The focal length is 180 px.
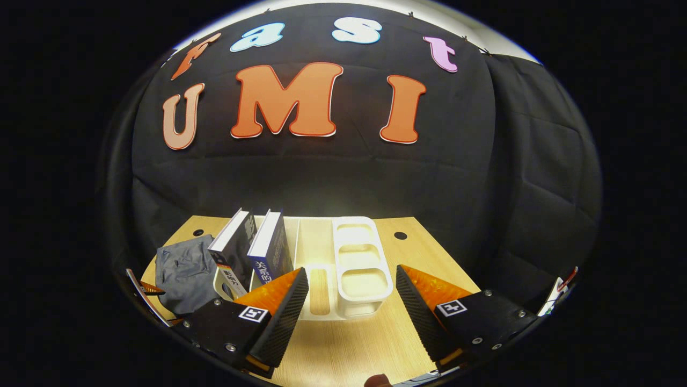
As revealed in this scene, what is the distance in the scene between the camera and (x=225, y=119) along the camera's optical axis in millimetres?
419

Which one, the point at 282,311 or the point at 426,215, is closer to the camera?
the point at 282,311

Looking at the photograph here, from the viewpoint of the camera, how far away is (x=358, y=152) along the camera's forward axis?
58.1 cm

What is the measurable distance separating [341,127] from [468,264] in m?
1.086

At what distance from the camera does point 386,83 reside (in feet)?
1.488

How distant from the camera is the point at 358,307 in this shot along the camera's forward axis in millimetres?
268

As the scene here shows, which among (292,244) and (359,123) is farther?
(359,123)

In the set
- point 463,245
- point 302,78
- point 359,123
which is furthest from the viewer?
point 463,245

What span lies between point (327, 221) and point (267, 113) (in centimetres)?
41.9

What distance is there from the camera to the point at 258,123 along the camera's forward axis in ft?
1.491

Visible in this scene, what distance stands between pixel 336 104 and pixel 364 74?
0.532 ft

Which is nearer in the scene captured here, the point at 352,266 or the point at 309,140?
the point at 352,266

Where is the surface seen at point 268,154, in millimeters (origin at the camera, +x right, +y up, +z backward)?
(-262, 168, -530)

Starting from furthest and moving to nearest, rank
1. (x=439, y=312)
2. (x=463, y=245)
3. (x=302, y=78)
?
(x=463, y=245), (x=302, y=78), (x=439, y=312)

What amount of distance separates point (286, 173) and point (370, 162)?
305mm

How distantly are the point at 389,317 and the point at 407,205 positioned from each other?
55.2 cm

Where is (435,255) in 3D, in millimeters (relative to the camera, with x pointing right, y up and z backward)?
(324, -232, -524)

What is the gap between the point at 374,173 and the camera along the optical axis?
25.06 inches

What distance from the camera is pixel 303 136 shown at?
516 millimetres

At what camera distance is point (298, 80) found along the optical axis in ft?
1.306

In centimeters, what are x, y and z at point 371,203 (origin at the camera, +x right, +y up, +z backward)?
(10.8, -2.9, -70.8)

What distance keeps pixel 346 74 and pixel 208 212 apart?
0.864 m

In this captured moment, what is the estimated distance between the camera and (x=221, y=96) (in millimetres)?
369
